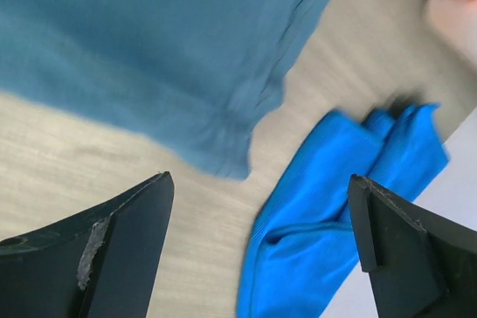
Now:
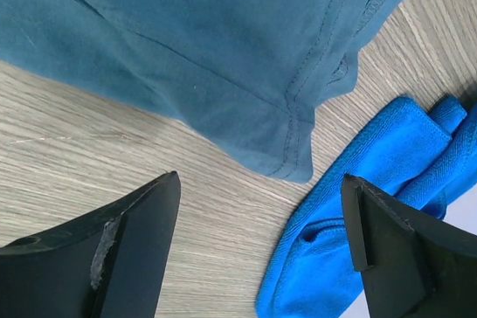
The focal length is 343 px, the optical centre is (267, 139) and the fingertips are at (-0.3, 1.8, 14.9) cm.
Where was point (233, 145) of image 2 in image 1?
[181, 148]
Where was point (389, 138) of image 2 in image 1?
[328, 147]
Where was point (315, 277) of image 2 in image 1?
[286, 283]
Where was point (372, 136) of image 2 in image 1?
[314, 146]
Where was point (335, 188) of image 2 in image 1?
[290, 193]
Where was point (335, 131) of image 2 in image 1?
[281, 142]
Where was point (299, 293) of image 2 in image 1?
[273, 299]
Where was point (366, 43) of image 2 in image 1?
[290, 67]
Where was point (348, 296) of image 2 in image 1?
[320, 302]
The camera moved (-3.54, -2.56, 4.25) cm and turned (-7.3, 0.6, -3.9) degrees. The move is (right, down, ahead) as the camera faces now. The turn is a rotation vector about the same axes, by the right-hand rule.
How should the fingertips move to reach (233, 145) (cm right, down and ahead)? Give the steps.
Match in image 1: (181, 148)
Lens distortion: small
Corrected for the turn = (181, 148) rotated by (7.3, -0.6, 3.9) degrees = (178, 98)
Parallax in x = 178 − 233 = -55 px
Pixels from centre = 178 − 267 = -89 px
Depth = (focal length × move right − pixels from centre × move ahead) / parallax = (343 × (-3.54) − (-89) × 4.25) / (-55) = (-1214.22 − (-378.25)) / (-55) = -835.97 / (-55) = 15.2 cm
Right of the camera = (x − centre x) × depth / focal length = (233 − 267) × 15.2 / 343 = -1.5 cm
Down from the camera = (y − centre y) × depth / focal length = (145 − 139) × 15.2 / 343 = 0.3 cm
Offset = (right, down, depth) − fingertips = (-1.5, 0.3, 15.2) − (-0.3, 1.8, 14.9) = (-1.2, -1.5, 0.3) cm
Between the fingers? maybe
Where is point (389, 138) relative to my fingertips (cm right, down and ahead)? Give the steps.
Match in image 1: (328, 147)
Lens distortion: small
Corrected for the turn = (328, 147) rotated by (7.3, -0.6, 3.9) degrees = (325, 107)
Parallax in x = 325 − 389 = -64 px
Pixels from centre = 325 − 267 = 58 px
Depth = (focal length × move right − pixels from centre × move ahead) / parallax = (343 × (-3.54) − 58 × 4.25) / (-64) = (-1214.22 − 246.5) / (-64) = -1460.72 / (-64) = 22.8 cm
Right of the camera = (x − centre x) × depth / focal length = (389 − 267) × 22.8 / 343 = 8.1 cm
Down from the camera = (y − centre y) × depth / focal length = (138 − 139) × 22.8 / 343 = -0.1 cm
Offset = (right, down, depth) − fingertips = (8.1, -0.1, 22.8) − (-0.3, 1.8, 14.9) = (8.4, -1.9, 7.9) cm
Between the fingers? no
